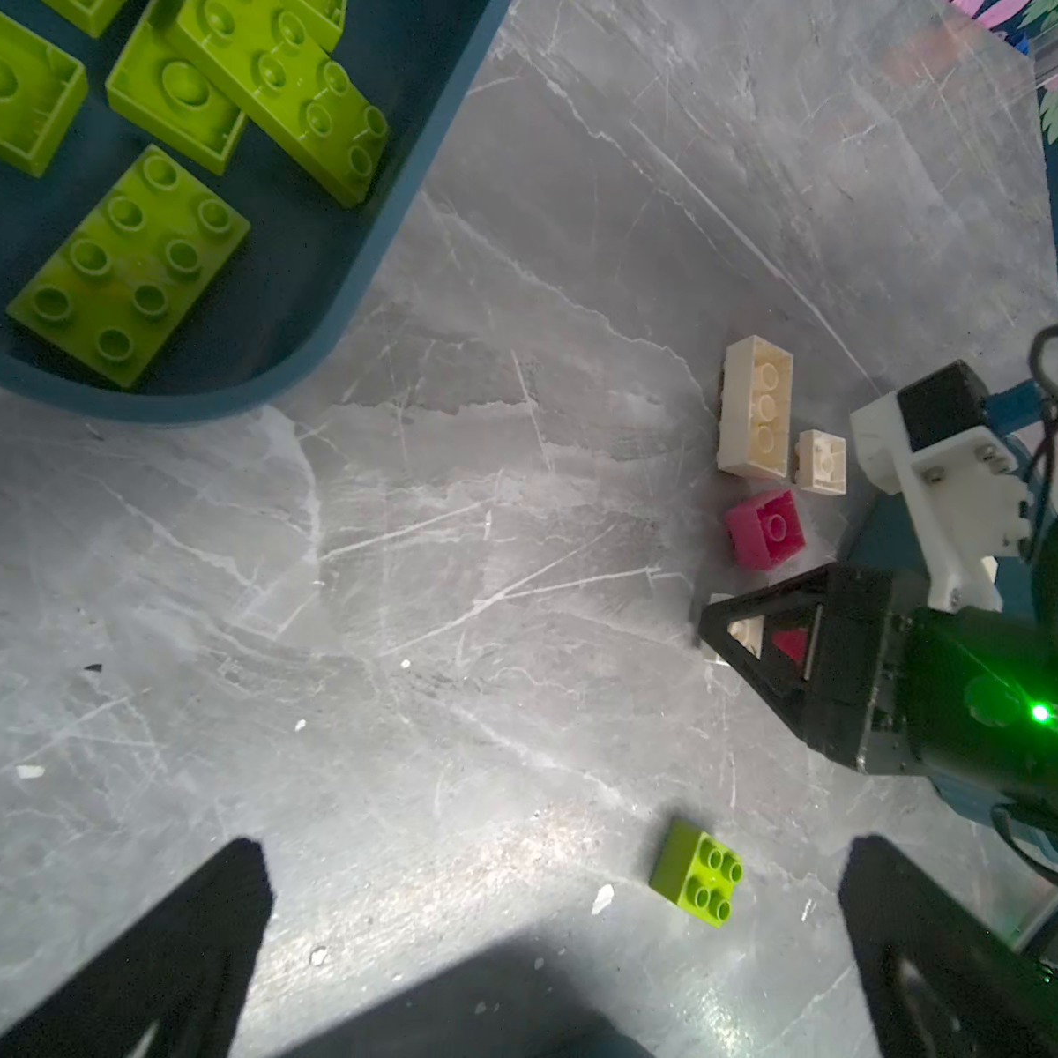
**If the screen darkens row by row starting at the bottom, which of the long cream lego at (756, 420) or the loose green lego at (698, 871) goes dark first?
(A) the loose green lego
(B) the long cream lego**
(A)

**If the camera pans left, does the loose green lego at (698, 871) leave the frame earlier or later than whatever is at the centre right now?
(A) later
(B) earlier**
(B)

